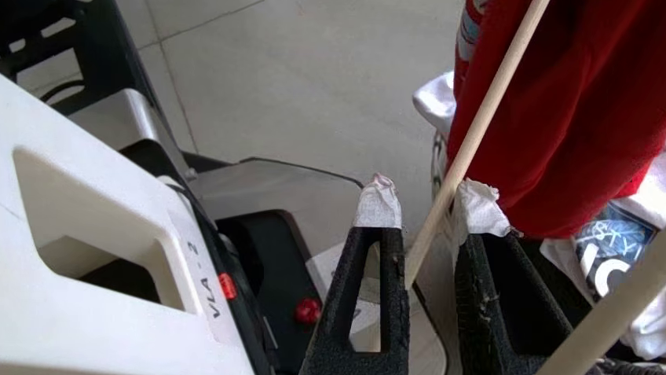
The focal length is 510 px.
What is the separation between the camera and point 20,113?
0.818 ft

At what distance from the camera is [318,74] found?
1.02 meters

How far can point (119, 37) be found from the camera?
0.48 m

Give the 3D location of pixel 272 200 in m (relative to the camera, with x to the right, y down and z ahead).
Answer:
(-0.073, 0.017, 0.648)

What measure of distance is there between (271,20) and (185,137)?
12.08 inches

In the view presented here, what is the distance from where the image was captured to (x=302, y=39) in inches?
41.82

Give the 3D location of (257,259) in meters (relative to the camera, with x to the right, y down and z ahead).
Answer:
(-0.090, 0.088, 0.630)

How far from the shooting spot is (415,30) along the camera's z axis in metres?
1.02

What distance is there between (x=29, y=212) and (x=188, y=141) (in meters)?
0.76

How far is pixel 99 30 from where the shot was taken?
19.16 inches

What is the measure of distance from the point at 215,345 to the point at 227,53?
2.803ft

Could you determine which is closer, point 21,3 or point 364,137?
point 21,3

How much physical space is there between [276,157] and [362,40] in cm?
29.6

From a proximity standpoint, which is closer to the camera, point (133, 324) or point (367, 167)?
point (133, 324)

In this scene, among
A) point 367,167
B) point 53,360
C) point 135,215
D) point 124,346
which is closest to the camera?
point 53,360

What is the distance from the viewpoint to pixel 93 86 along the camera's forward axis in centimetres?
46.2

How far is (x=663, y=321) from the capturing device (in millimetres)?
418

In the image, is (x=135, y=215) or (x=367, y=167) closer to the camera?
(x=135, y=215)

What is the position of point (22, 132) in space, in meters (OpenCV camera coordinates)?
(-0.138, -0.024, 0.243)

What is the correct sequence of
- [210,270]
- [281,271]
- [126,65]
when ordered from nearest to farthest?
[210,270], [126,65], [281,271]

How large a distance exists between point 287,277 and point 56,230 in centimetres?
34.2

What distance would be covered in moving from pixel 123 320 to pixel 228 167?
0.47m

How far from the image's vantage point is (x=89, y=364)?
20.2cm
